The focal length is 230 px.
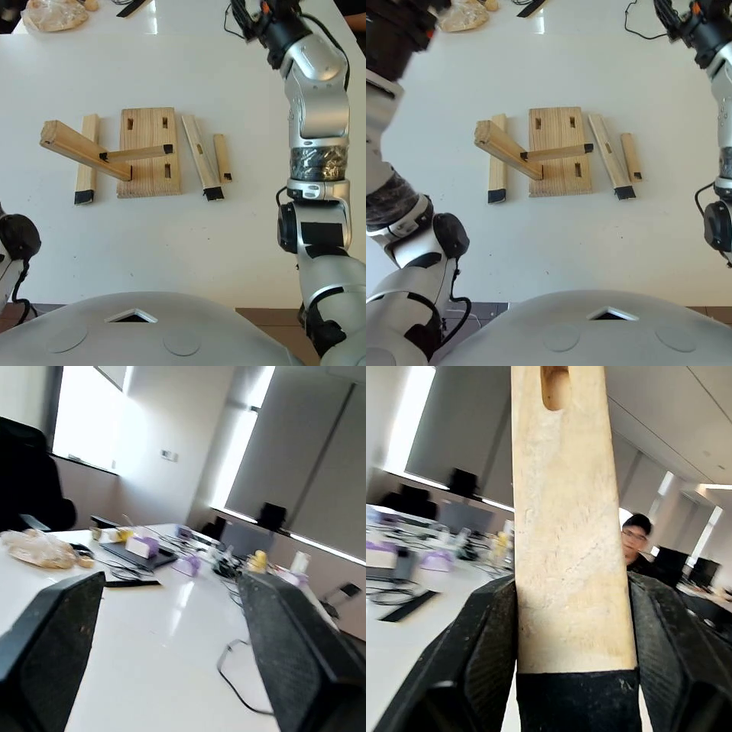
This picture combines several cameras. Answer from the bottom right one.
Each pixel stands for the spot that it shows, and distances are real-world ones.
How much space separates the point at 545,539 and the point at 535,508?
0.48 inches

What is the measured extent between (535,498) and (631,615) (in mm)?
54

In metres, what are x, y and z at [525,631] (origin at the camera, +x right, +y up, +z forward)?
(-0.008, -0.028, 0.078)

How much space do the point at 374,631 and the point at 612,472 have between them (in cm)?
61.3

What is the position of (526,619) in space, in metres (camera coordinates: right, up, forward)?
(-0.008, -0.024, 0.078)

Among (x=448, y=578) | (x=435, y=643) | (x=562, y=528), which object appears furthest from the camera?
(x=448, y=578)

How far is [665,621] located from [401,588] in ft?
2.660

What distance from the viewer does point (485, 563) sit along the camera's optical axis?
122.9 centimetres

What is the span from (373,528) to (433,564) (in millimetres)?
495

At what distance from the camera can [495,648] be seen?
0.063m

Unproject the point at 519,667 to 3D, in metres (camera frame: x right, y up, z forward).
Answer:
(-0.010, -0.039, 0.075)

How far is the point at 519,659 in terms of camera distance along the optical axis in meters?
0.076

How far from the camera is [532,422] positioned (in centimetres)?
9.1

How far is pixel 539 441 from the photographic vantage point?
90mm

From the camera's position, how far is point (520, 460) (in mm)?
90

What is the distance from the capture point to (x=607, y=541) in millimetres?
80

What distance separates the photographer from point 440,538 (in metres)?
1.338

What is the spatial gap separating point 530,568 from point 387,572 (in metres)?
0.845

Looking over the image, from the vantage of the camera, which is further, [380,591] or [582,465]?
[380,591]

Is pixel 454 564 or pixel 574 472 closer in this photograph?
pixel 574 472

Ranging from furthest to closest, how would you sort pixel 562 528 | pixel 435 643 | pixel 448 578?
pixel 448 578 → pixel 562 528 → pixel 435 643

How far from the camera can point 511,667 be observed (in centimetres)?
7.3

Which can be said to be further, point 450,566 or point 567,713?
point 450,566
